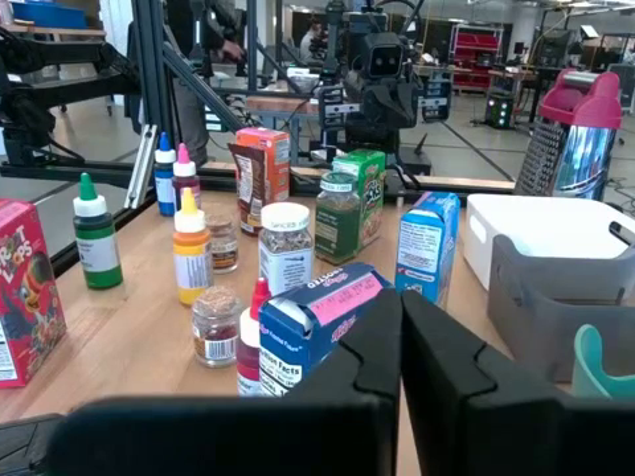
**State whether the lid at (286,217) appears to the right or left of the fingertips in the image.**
left

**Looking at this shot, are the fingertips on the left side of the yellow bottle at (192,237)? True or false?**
False

